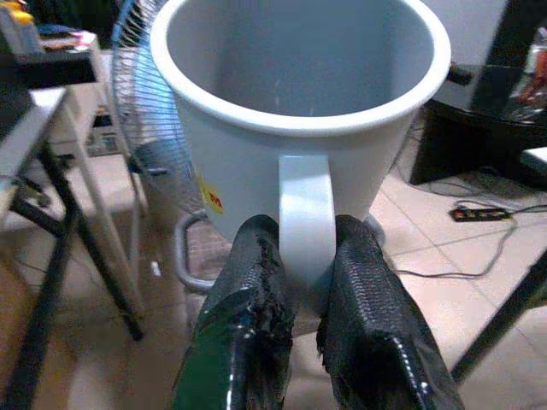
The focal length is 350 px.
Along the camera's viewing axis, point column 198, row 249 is 67.7 centimetres out.
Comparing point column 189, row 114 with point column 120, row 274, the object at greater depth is point column 120, row 274.
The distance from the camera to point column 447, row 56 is 8.9 centimetres.
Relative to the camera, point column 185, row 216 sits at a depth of 73.7 centimetres.
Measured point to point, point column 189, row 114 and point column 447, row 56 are 6.9 centimetres apart.
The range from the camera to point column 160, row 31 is 9.3 centimetres.
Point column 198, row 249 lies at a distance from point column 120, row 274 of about 34.3 centimetres.
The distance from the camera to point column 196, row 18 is 10.8 centimetres.
